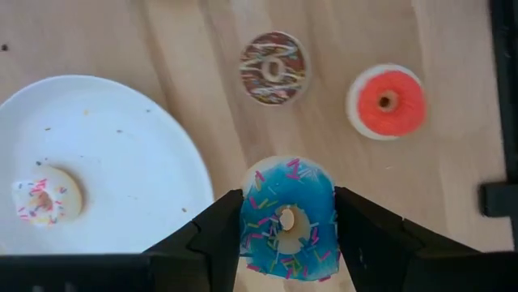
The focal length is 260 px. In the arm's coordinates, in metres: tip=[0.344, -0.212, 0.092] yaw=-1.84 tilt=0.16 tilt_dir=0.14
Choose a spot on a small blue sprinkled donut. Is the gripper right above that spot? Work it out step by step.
Small blue sprinkled donut: at (285, 191)
Going straight down, the gripper lands at: (285, 194)
Error right in the image ~ -0.001 m
Error up in the image ~ 0.007 m
Image right, in the arm's axes = (cos(yaw), sin(yaw)) = (cos(-1.84), sin(-1.84)) = (-0.266, -0.964)
Image up, in the arm's axes = (-sin(yaw), cos(yaw)) = (0.964, -0.266)
Move = error right * image right + error up * image up = -0.001 * (-0.266, -0.964) + 0.007 * (0.964, -0.266) = (0.007, -0.001) m
Target = tip + move = (0.344, -0.212) + (0.007, -0.001) = (0.351, -0.213) m
Length of the move = sqrt(0.007**2 + (-0.001)**2) = 0.007 m
Lined up (within 0.02 m)? 0.007 < 0.02, so yes
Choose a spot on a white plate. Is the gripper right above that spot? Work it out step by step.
White plate: at (106, 154)
Going straight down, the gripper lands at: (285, 194)
Error right in the image ~ -0.145 m
Error up in the image ~ -0.008 m (as if seen from straight overhead; perspective puts the point's pixel above the landing spot)
Image right, in the arm's axes = (cos(yaw), sin(yaw)) = (cos(-1.84), sin(-1.84)) = (-0.266, -0.964)
Image up, in the arm's axes = (-sin(yaw), cos(yaw)) = (0.964, -0.266)
Move = error right * image right + error up * image up = -0.145 * (-0.266, -0.964) + (-0.008) * (0.964, -0.266) = (0.031, 0.142) m
Target = tip + move = (0.344, -0.212) + (0.031, 0.142) = (0.375, -0.070) m
Length of the move = sqrt(0.031**2 + 0.142**2) = 0.145 m
Lined up (within 0.02 m)? 0.145 >= 0.02, so no
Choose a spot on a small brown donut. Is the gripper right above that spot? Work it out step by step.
Small brown donut: at (273, 66)
Going straight down, the gripper lands at: (285, 194)
Error right in the image ~ -0.007 m
Error up in the image ~ 0.058 m
Image right, in the arm's axes = (cos(yaw), sin(yaw)) = (cos(-1.84), sin(-1.84)) = (-0.266, -0.964)
Image up, in the arm's axes = (-sin(yaw), cos(yaw)) = (0.964, -0.266)
Move = error right * image right + error up * image up = -0.007 * (-0.266, -0.964) + 0.058 * (0.964, -0.266) = (0.058, -0.009) m
Target = tip + move = (0.344, -0.212) + (0.058, -0.009) = (0.402, -0.221) m
Length of the move = sqrt(0.058**2 + (-0.009)**2) = 0.059 m
Lined up (within 0.02 m)? 0.059 >= 0.02, so no
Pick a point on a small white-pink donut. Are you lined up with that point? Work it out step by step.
Small white-pink donut: at (47, 195)
Going straight down, the gripper lands at: (285, 194)
Error right in the image ~ -0.188 m
Error up in the image ~ -0.038 m
Image right, in the arm's axes = (cos(yaw), sin(yaw)) = (cos(-1.84), sin(-1.84)) = (-0.266, -0.964)
Image up, in the arm's axes = (-sin(yaw), cos(yaw)) = (0.964, -0.266)
Move = error right * image right + error up * image up = -0.188 * (-0.266, -0.964) + (-0.038) * (0.964, -0.266) = (0.013, 0.191) m
Target = tip + move = (0.344, -0.212) + (0.013, 0.191) = (0.357, -0.021) m
Length of the move = sqrt(0.013**2 + 0.191**2) = 0.191 m
Lined up (within 0.02 m)? 0.191 >= 0.02, so no
